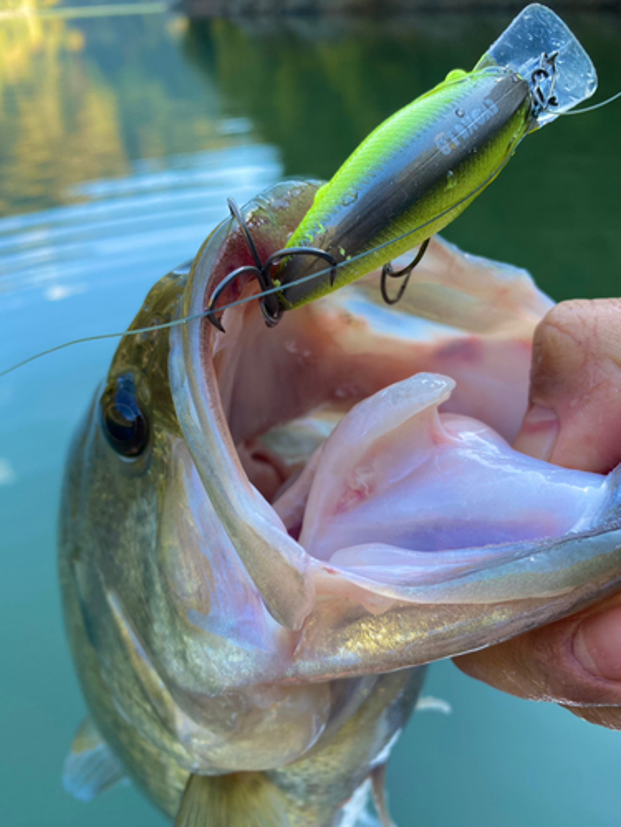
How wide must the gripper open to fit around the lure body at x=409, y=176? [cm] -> approx. 1.8 cm
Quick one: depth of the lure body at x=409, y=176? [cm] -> approx. 17.1 cm
